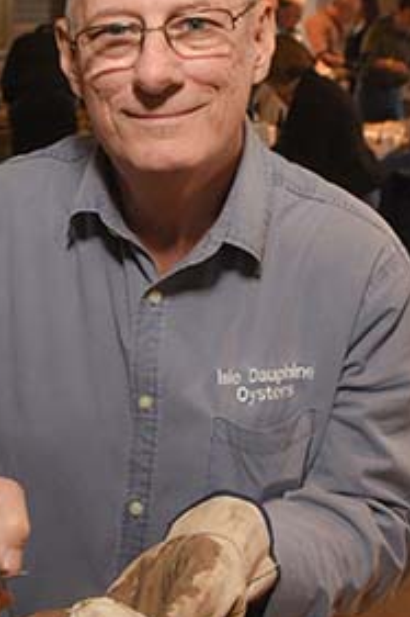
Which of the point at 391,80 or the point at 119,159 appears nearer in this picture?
the point at 119,159

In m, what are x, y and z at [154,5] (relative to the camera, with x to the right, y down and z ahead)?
(-0.05, -0.32, 1.06)

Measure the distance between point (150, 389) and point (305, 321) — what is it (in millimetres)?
192

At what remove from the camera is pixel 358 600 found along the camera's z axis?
1088mm

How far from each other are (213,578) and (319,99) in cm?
380

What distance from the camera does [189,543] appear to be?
37.5 inches

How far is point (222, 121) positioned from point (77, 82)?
0.17 metres

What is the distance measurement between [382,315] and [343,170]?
3553 millimetres

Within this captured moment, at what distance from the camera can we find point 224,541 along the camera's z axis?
95 cm

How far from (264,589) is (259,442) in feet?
0.72

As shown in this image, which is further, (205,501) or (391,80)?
(391,80)

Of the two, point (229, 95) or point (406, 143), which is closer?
point (229, 95)

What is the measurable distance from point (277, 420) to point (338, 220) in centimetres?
24

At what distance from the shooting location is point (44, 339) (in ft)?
3.93

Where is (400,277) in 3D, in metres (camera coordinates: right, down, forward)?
(0.22, -0.04, 1.15)

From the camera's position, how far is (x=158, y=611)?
0.96 meters

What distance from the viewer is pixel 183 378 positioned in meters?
1.16

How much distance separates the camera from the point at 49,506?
3.99ft

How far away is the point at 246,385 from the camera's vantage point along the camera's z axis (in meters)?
1.15

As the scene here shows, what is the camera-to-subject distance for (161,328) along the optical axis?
1165 mm

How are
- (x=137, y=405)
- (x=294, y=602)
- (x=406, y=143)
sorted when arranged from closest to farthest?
(x=294, y=602) → (x=137, y=405) → (x=406, y=143)

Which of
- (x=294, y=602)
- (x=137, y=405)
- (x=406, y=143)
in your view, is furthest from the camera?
(x=406, y=143)

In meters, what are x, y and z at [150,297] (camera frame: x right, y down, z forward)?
(-0.06, -0.01, 1.17)
